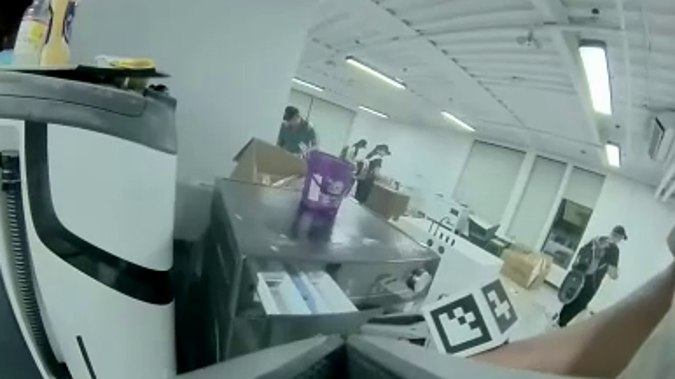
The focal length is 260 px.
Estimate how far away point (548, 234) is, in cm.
476.7
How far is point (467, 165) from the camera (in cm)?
631.1
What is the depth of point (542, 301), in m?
3.515
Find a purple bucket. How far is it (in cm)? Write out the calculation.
Position in the image: (329, 180)
Endpoints: (307, 180), (350, 186)
Apparent size = sqrt((350 - 307)^2 + (186 - 180)^2) = 43 px
True size ≈ 14.2 cm
Distance from the camera = focal length * true size / apparent size = 260 * 14.2 / 43 = 85.9 cm
